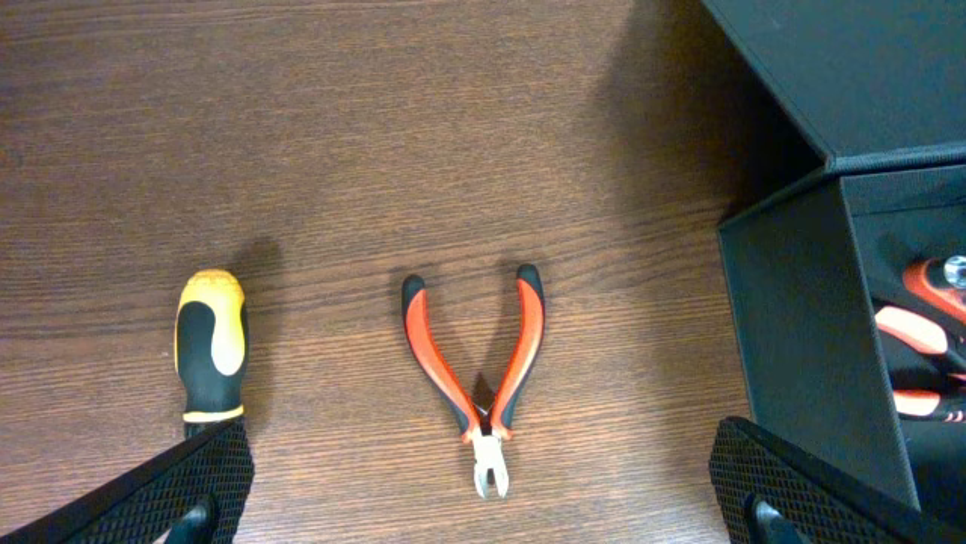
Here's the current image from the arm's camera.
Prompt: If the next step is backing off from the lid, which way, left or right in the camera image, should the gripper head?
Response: left

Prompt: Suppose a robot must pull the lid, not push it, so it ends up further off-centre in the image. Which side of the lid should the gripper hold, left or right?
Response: right

